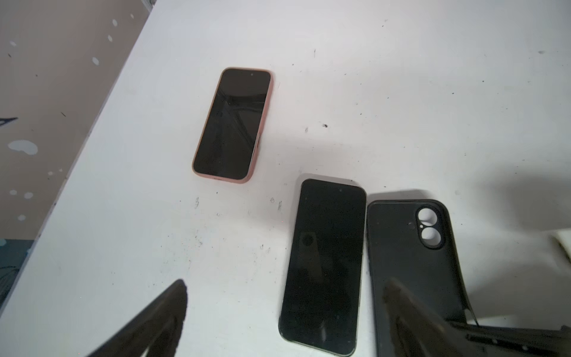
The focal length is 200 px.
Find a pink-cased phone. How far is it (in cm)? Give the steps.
Position in the image: (233, 123)
Endpoints: (219, 179), (246, 69)
Size in pixels = √((246 − 219)² + (179 − 69)²) = 113 px
Physical size ≈ 14.8 cm
Distance = focal length × physical size / size in pixels = 200 × 14.8 / 113 = 26.2 cm
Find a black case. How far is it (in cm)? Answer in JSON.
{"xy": [407, 262], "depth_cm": 19.5}
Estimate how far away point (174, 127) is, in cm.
27.4
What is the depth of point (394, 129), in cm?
24.2
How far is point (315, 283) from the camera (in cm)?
19.4
